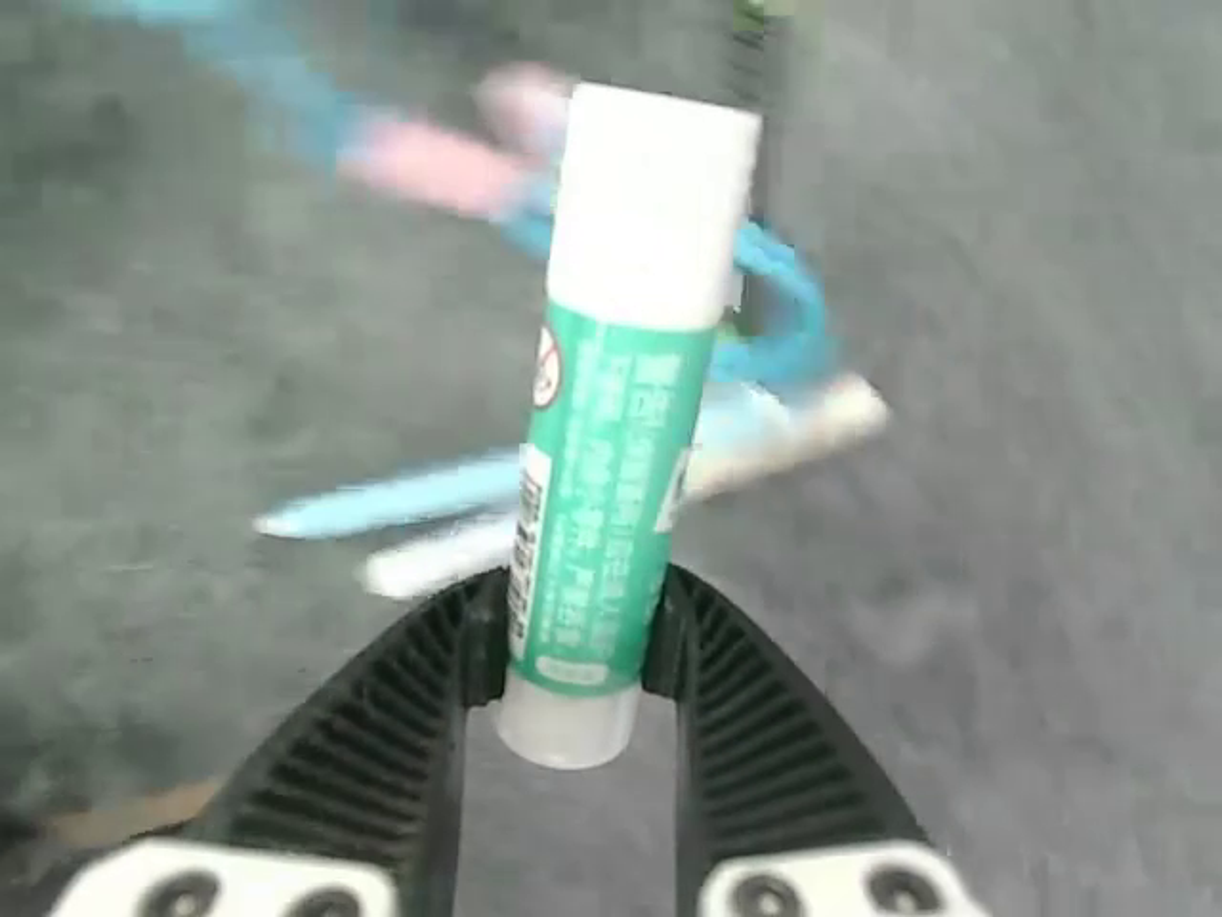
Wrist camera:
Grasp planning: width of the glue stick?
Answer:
2.0cm.
